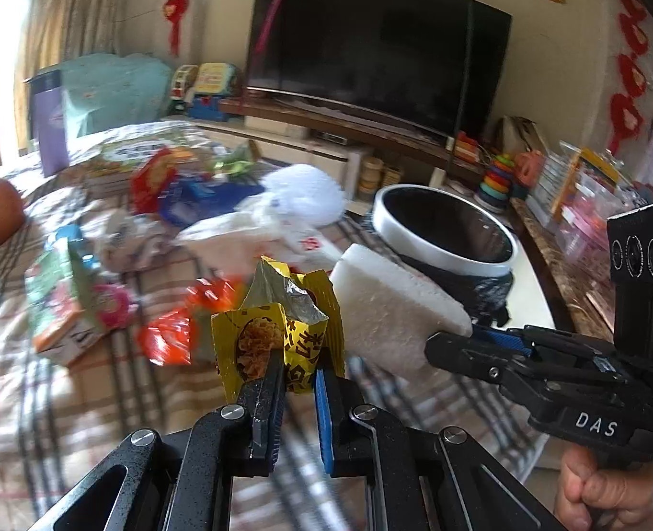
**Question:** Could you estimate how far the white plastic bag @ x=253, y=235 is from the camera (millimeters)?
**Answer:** approx. 181mm

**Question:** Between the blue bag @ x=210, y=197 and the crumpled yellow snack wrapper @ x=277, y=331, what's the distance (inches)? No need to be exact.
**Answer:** approx. 7in

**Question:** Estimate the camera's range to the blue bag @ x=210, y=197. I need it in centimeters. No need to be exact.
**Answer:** approx. 25cm

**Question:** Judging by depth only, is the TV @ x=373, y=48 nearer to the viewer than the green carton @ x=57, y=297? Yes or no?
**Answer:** no

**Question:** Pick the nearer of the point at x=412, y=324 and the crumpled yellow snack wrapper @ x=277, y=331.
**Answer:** the crumpled yellow snack wrapper @ x=277, y=331

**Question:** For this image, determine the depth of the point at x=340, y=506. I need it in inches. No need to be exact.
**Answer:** approx. 5in

